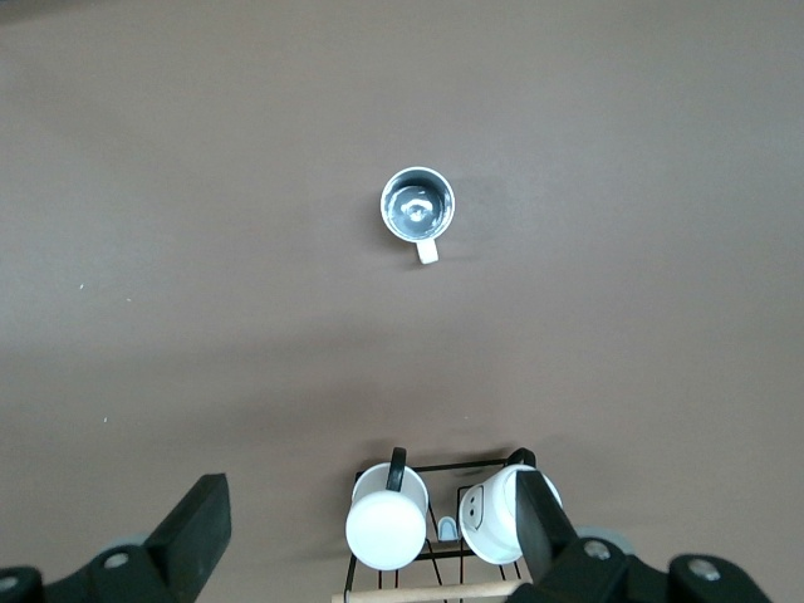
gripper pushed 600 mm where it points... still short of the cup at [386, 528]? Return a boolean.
False
